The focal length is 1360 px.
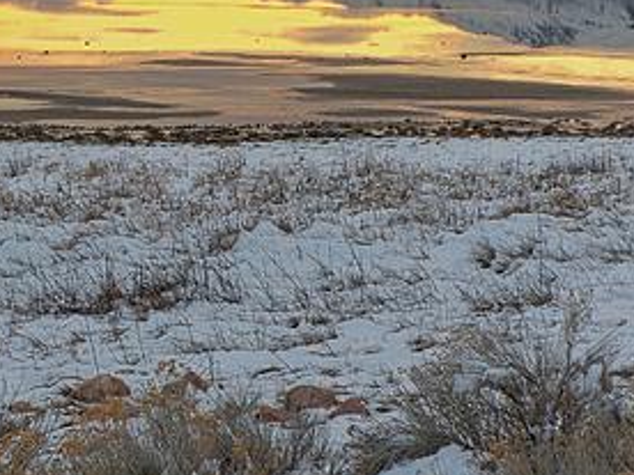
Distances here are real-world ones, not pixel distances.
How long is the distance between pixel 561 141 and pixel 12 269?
1107 cm

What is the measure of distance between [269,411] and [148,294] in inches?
145

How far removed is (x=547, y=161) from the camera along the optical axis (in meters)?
16.8

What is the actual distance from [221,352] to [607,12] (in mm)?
49962

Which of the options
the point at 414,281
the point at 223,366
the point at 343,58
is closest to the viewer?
the point at 223,366

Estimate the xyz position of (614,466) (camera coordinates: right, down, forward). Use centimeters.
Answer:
(97, 77, 475)

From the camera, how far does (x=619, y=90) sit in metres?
28.3

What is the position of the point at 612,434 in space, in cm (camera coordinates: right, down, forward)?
(104, 71, 516)

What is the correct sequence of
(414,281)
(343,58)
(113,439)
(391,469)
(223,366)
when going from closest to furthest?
1. (113,439)
2. (391,469)
3. (223,366)
4. (414,281)
5. (343,58)

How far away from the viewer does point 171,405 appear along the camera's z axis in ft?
16.7

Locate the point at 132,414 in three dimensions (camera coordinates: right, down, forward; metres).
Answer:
(-0.74, 0.71, 5.37)

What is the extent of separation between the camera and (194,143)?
1930 cm

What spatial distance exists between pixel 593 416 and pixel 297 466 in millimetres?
1146

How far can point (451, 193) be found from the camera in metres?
14.0

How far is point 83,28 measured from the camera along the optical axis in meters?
43.2

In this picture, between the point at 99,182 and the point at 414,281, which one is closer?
the point at 414,281

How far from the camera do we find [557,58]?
35172 mm

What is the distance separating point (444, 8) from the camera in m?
58.9

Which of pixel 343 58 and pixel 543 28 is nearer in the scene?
pixel 343 58

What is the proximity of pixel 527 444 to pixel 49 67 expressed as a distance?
26.4 metres

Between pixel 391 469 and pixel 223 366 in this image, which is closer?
pixel 391 469

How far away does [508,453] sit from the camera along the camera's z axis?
4.95m

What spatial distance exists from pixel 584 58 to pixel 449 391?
30.4 metres
